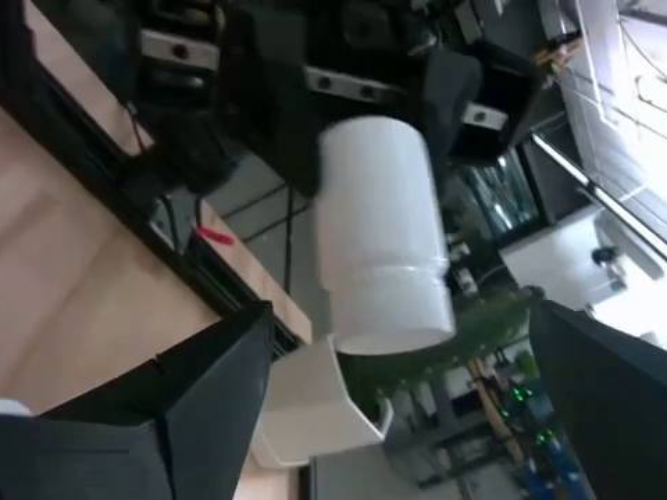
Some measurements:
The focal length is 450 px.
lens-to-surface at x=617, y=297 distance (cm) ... 411
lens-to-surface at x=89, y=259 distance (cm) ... 45
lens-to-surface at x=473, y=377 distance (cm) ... 326
